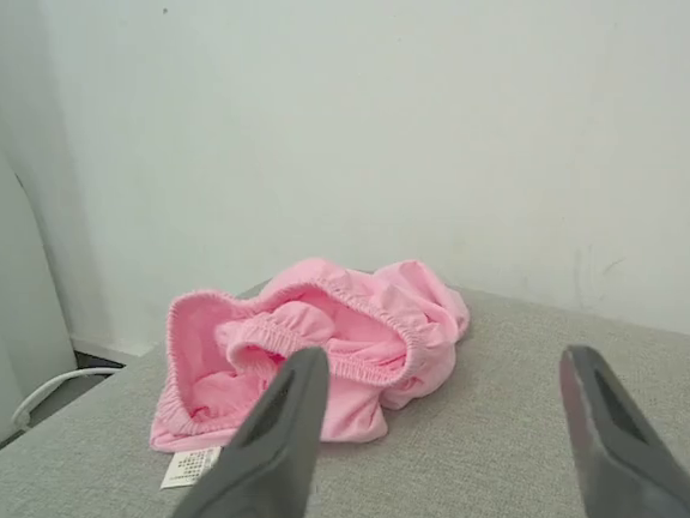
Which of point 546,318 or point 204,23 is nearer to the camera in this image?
point 546,318

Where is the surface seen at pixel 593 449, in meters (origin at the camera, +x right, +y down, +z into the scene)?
(0.035, 0.027, 0.076)

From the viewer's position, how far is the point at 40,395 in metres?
1.053

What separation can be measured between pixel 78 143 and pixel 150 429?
27.66 inches

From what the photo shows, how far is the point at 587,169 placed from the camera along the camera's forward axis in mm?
600

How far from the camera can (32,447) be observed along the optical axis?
0.383 metres

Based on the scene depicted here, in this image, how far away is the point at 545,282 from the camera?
0.666 meters

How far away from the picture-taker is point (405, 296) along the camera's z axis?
1.243 ft

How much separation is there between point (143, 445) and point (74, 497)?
0.043 metres

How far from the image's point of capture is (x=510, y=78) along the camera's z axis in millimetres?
614

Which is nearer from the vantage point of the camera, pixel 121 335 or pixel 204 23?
pixel 204 23

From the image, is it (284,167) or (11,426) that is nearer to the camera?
(284,167)

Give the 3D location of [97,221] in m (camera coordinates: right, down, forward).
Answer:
(-0.375, -0.054, 1.010)

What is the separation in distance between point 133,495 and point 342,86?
0.524 metres

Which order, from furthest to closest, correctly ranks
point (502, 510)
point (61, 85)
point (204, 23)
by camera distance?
point (61, 85) → point (204, 23) → point (502, 510)

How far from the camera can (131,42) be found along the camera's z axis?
84.9cm

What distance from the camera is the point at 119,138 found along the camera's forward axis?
0.922 metres

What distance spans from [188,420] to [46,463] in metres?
0.095

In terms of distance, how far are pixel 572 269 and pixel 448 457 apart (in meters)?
0.402

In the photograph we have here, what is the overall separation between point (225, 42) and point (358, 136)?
200 mm

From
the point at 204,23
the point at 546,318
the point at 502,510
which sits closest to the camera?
the point at 502,510

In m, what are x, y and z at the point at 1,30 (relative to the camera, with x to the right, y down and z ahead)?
(-0.476, -0.319, 0.958)

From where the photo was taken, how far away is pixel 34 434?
0.401m
